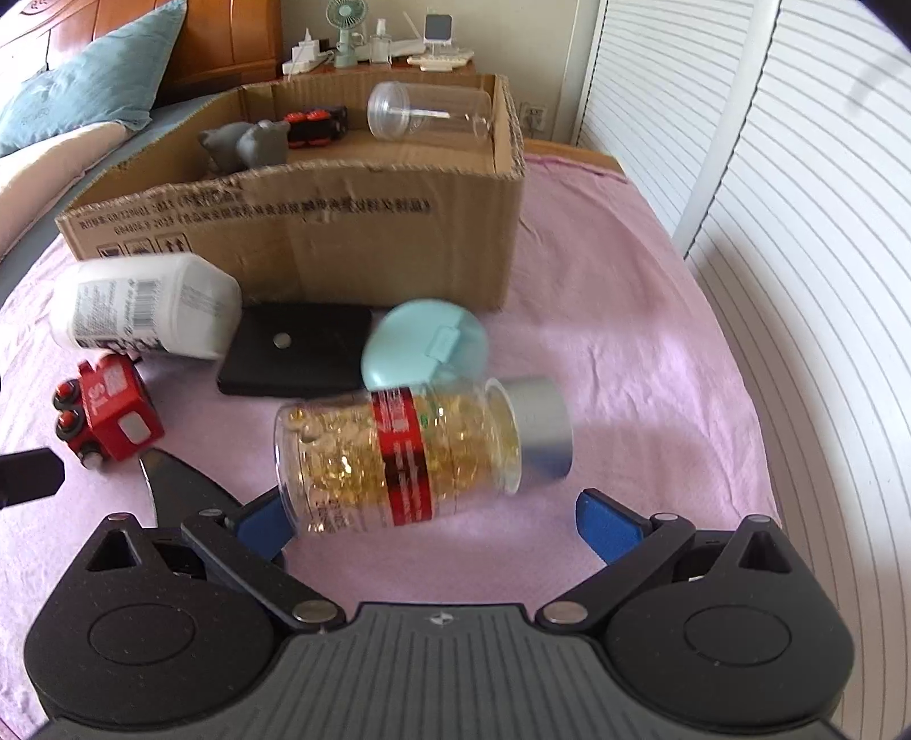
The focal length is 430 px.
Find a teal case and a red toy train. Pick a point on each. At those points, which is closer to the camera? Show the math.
Teal case: pixel (427, 345), depth ≈ 16.8 cm
Red toy train: pixel (109, 416), depth ≈ 13.4 cm
Comparison: 13.4 < 16.8
Answer: red toy train
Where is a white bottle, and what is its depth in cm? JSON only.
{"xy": [143, 311], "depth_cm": 13.3}
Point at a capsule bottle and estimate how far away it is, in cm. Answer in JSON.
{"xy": [399, 456], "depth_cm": 11.6}
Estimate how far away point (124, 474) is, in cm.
14.7
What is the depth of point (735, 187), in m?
0.382
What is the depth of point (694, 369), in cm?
19.1
